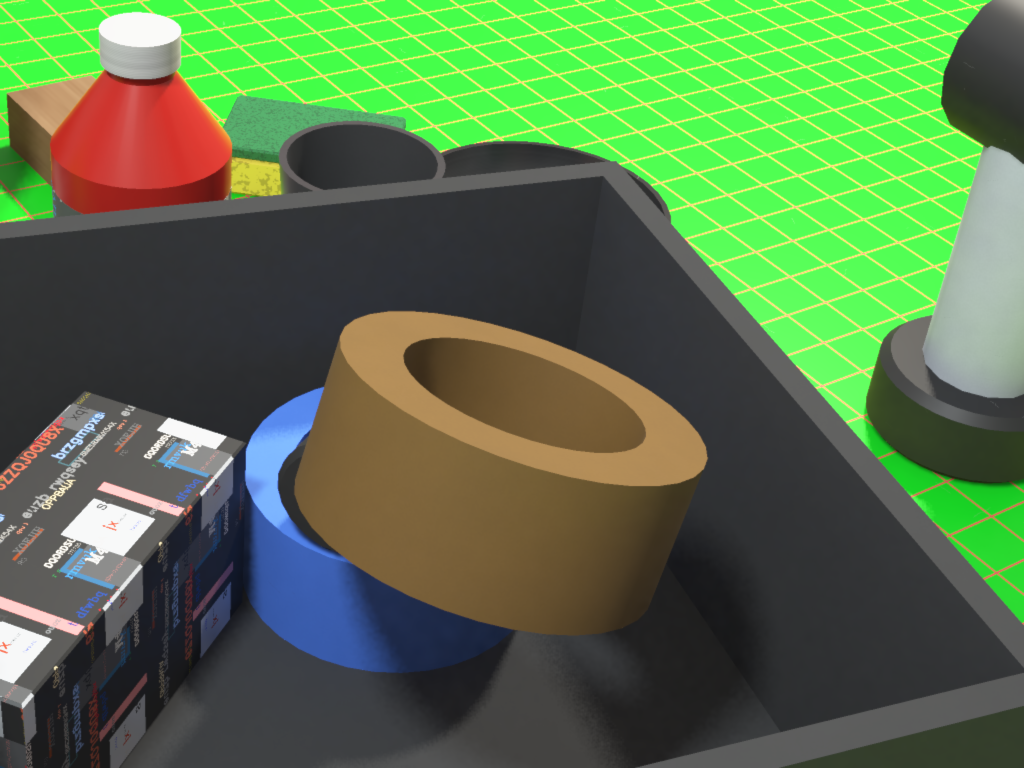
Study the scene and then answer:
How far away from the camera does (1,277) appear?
1.974 feet

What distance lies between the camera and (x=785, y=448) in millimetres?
576

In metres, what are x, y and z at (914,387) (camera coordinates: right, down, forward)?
(0.170, 0.001, 0.735)

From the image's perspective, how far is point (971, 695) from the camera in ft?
1.520

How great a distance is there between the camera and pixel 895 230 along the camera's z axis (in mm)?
915

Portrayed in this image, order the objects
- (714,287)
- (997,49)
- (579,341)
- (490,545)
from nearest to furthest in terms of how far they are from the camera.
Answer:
(490,545), (714,287), (997,49), (579,341)

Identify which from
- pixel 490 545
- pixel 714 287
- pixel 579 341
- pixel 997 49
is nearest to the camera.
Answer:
pixel 490 545

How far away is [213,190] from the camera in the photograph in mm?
668

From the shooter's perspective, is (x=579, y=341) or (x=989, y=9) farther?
(x=579, y=341)

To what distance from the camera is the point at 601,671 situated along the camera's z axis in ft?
2.037

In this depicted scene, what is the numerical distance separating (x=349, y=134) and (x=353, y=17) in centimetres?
37.3

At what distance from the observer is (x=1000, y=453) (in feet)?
2.389

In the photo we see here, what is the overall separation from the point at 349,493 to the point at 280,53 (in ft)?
1.886

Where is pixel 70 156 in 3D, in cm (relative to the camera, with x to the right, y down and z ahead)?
(-16.6, -8.6, 65.4)

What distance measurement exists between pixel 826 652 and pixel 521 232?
0.208 m

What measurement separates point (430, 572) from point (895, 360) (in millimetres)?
338

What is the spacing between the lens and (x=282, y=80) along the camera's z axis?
97.9 cm

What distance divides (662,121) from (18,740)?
1.979ft

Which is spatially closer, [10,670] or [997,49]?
[10,670]

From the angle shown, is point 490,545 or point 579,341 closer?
point 490,545

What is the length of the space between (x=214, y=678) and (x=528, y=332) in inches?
7.80

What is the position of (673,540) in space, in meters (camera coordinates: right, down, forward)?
(0.047, 0.046, 0.509)

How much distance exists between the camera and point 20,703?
480 mm
